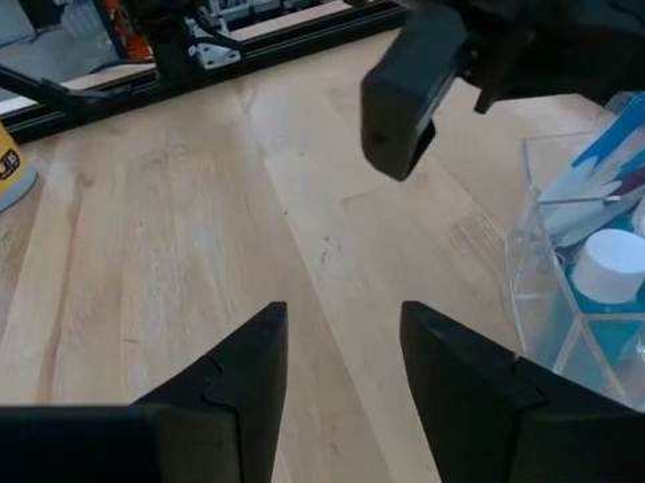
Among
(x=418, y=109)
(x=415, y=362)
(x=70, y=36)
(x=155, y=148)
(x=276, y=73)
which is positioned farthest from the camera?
(x=70, y=36)

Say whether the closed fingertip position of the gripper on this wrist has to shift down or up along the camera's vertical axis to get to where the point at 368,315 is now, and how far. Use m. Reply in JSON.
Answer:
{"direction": "down", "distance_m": 0.029}

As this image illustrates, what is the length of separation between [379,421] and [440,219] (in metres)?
0.162

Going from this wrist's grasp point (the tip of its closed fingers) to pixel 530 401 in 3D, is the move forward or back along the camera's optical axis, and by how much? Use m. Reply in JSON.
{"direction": "back", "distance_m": 0.049}

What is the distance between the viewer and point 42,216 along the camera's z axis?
422 mm

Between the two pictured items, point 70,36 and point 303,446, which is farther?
point 70,36

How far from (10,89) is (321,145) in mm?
391

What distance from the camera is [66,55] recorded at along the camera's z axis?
2.648m

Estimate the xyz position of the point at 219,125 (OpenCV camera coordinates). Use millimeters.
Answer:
(-119, -133, 494)

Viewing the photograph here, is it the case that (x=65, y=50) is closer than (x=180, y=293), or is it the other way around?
(x=180, y=293)

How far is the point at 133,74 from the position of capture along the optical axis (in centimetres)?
58.6

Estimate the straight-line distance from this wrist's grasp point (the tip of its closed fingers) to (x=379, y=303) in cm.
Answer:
18.1

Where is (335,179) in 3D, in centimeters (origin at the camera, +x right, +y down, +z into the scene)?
(1.1, -5.5, 38.8)

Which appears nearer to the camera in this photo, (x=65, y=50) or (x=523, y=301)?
(x=523, y=301)

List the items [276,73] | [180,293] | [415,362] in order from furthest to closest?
[276,73]
[180,293]
[415,362]

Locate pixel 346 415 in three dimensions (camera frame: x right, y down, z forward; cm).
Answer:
(1.3, 9.5, 23.8)

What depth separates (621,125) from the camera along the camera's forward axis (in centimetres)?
22.4

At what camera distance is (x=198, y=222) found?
1.232 ft

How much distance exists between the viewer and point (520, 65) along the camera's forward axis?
6.36 inches

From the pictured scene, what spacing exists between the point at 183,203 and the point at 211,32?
30.2 cm

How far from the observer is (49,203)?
43.6cm

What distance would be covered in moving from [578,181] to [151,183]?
1.203 ft

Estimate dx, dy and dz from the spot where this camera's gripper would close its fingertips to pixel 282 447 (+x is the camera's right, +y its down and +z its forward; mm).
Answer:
(-27, 91, 121)

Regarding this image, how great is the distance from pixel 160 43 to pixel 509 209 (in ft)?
1.528

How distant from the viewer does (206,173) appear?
42.6 cm

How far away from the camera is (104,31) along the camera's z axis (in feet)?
7.735

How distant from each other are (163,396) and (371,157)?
0.111 meters
